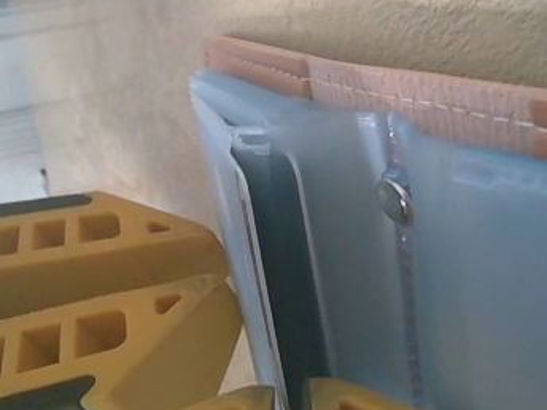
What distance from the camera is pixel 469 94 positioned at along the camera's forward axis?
73mm

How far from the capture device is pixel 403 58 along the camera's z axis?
0.088 metres

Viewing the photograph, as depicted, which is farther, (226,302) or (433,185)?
(226,302)

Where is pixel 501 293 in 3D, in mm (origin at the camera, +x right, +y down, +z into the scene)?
(25, 10, 69)

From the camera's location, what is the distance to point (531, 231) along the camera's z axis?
0.207 ft

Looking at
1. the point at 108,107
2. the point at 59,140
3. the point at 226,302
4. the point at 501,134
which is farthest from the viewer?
the point at 59,140

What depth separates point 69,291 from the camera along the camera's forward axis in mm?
151

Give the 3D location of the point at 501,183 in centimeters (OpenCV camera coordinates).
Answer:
(2.4, -0.2, 6.5)

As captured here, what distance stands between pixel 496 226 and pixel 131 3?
16.6cm

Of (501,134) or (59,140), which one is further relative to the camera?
(59,140)

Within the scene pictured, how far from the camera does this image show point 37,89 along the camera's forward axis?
0.499 m

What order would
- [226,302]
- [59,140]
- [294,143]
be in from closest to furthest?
[294,143] → [226,302] → [59,140]

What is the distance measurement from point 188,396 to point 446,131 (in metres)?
0.082

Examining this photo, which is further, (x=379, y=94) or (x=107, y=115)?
(x=107, y=115)

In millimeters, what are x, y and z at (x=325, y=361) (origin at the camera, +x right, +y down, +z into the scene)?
(9, 27, 109)

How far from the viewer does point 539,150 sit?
65mm

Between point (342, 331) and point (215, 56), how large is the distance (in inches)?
2.88

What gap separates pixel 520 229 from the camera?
0.211ft

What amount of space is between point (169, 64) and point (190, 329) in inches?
3.39

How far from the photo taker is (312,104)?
102 mm

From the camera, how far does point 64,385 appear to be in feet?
0.380

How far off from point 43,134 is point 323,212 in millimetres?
509

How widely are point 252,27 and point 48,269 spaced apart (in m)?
0.072
